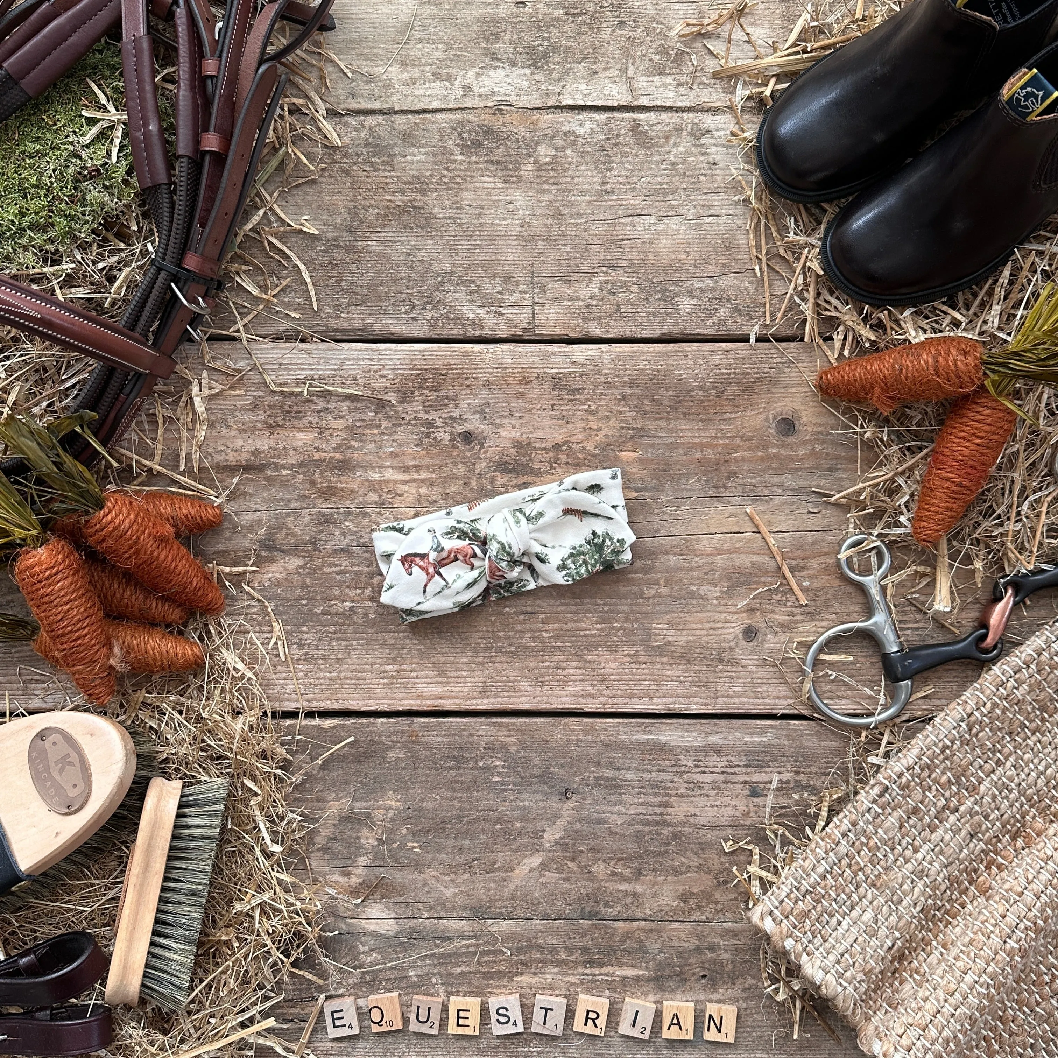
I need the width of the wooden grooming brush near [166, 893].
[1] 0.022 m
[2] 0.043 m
[2]
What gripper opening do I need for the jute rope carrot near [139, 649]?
0.025 m
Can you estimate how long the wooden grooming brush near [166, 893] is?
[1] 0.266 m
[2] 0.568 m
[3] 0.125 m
[3]
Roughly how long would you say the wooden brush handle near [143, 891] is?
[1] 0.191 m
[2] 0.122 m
[2]
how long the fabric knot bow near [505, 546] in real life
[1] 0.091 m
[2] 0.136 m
[2]
